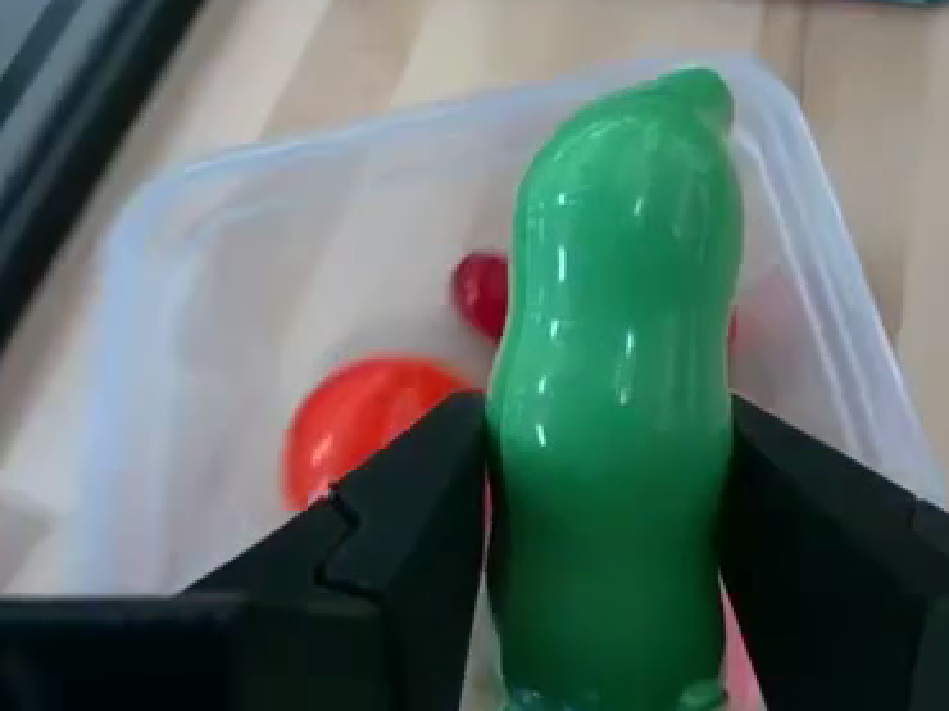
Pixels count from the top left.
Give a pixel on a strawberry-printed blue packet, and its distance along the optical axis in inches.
There isn't a strawberry-printed blue packet in this view.
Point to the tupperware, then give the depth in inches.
(229,275), 11.3 in
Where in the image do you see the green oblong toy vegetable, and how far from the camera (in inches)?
(619,378), 3.4 in
